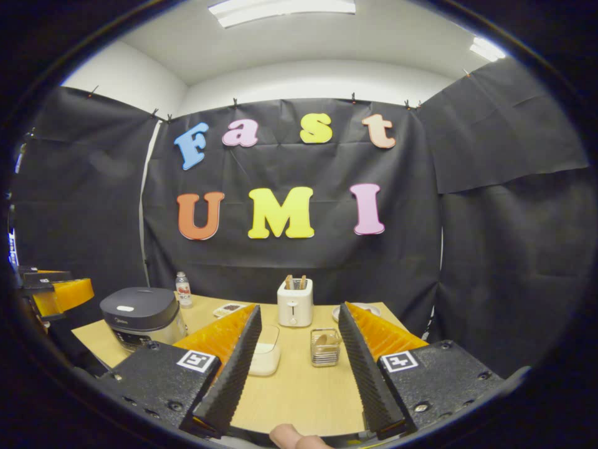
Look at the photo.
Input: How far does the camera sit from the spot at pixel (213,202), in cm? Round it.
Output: 109 centimetres
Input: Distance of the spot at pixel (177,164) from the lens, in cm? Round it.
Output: 110 centimetres
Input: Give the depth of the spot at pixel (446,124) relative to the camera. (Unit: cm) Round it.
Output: 83 centimetres
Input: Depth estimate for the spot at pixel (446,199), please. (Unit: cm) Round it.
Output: 91 centimetres
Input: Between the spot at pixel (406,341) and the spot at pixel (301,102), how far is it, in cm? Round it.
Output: 149 centimetres
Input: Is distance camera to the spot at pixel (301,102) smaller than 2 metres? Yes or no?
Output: Yes
